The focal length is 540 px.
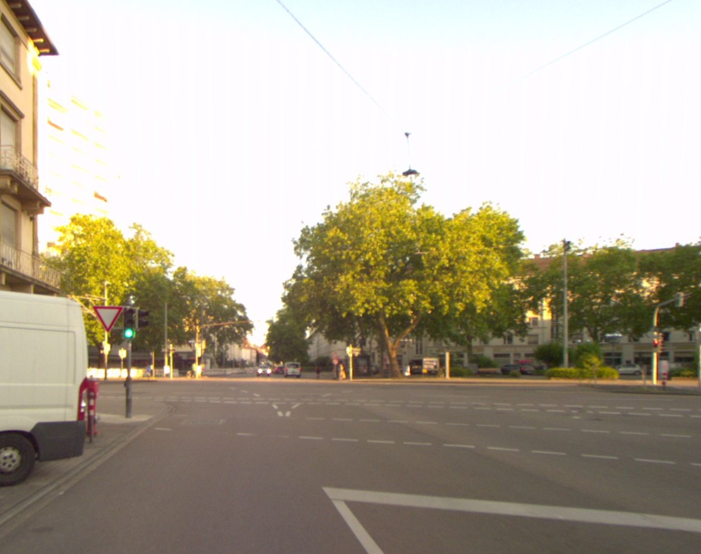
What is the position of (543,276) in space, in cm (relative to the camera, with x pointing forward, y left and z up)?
(7745, -2371, -54)

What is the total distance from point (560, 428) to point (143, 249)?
62.7 meters

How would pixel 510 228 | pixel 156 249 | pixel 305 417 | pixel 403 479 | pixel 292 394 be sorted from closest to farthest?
pixel 403 479 < pixel 305 417 < pixel 292 394 < pixel 510 228 < pixel 156 249

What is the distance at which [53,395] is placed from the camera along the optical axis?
6004 mm

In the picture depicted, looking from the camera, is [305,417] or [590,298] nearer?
[305,417]

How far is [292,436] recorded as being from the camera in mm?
11739

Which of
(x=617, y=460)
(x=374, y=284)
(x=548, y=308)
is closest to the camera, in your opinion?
(x=617, y=460)

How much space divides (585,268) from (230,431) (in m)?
76.3

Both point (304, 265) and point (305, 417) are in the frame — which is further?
point (304, 265)

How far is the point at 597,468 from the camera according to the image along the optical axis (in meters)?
9.12

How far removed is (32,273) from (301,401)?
1265 cm

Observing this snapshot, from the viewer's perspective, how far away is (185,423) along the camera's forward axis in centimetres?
1361

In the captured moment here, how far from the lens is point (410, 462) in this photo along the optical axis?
8990 mm

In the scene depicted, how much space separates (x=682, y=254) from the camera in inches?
3048

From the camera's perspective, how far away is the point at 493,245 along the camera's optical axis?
177 feet

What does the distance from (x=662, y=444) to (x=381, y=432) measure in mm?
5484

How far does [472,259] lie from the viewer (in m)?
50.2

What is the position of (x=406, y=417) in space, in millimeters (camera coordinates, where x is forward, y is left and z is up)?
(15765, -1527, -4038)

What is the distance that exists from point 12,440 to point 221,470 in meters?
3.19

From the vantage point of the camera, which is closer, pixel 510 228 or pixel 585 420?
pixel 585 420

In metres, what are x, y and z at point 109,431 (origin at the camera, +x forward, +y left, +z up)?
(11.55, 5.63, -3.54)

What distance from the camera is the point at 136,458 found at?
8.48 metres

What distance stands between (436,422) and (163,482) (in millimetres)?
9556
